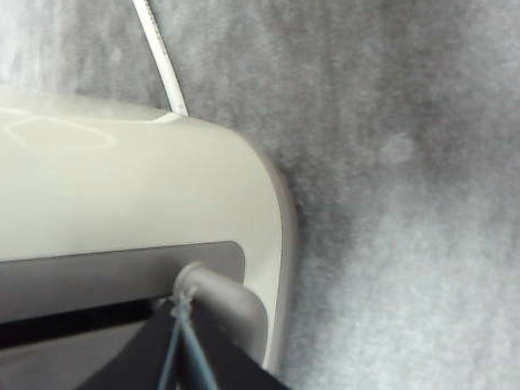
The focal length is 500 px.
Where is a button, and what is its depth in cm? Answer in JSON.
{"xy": [218, 293], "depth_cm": 13.6}
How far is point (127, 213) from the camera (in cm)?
13.8
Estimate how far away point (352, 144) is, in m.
0.18
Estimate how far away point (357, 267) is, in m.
0.19
